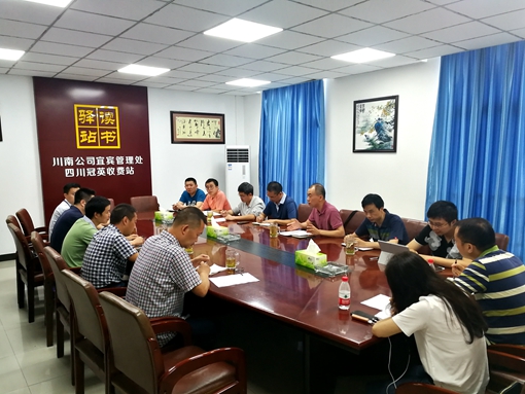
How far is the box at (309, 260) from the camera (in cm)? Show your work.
Opposite edges: (295, 257), (327, 262)
True span ≈ 24.7 cm
Span in pixels = √((327 - 295)² + (262 - 257)²) = 32 px
Focal length ≈ 410 px
Depth = focal length × true span / span in pixels = 410 × 24.7 / 32 = 316.5 cm
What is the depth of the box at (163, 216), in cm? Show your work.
Opposite edges: (154, 216), (173, 216)
True span ≈ 23.5 cm
Span in pixels = 173 - 154 = 19 px
Depth = focal length × true span / span in pixels = 410 × 23.5 / 19 = 507.1 cm
